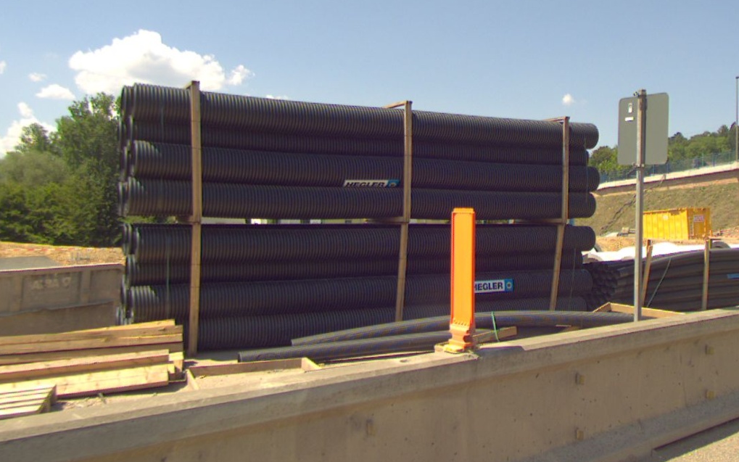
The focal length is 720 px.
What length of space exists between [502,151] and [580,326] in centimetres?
237

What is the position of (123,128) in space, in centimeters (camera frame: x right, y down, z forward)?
(-254, -103, 764)

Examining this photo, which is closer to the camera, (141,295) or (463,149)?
(141,295)

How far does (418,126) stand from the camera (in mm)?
8564

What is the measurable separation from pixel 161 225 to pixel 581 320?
4.89 meters

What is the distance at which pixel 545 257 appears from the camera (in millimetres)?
9734

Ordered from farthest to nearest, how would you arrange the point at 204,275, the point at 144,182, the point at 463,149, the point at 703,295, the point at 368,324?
the point at 703,295 → the point at 463,149 → the point at 368,324 → the point at 204,275 → the point at 144,182

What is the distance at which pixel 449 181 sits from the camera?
877cm

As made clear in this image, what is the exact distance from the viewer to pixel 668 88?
503 cm

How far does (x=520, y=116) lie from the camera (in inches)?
362

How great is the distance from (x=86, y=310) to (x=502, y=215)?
619 cm

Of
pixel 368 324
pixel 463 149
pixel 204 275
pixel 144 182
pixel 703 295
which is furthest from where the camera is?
pixel 703 295

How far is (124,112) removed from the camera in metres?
7.58

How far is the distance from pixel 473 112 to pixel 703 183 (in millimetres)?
67785

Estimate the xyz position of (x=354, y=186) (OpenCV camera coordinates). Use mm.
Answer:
(-157, -487, 8275)

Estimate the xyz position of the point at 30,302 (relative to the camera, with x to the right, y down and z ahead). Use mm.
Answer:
(-4551, 920, 10064)

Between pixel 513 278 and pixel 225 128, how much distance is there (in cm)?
410

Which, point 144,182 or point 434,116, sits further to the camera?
point 434,116

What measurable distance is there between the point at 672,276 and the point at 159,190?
7.62 m

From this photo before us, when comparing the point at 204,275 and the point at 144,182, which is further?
the point at 204,275

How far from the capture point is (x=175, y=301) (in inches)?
296

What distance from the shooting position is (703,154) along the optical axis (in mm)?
72390

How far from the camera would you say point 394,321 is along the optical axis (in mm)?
8412
